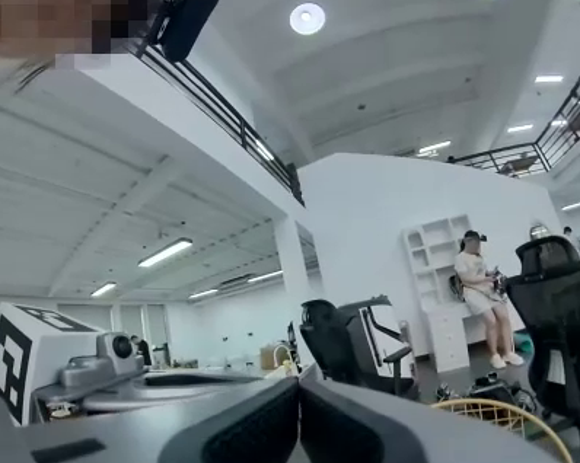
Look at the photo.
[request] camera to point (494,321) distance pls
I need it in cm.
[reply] Approx. 160.5 cm
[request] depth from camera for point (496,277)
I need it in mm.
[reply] Approx. 1793 mm
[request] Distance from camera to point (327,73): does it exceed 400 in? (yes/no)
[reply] No
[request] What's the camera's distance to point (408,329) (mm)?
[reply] Approx. 2166 mm
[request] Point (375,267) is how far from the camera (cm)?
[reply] Approx. 293.1 cm
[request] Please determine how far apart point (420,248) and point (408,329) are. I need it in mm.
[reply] Approx. 1089 mm
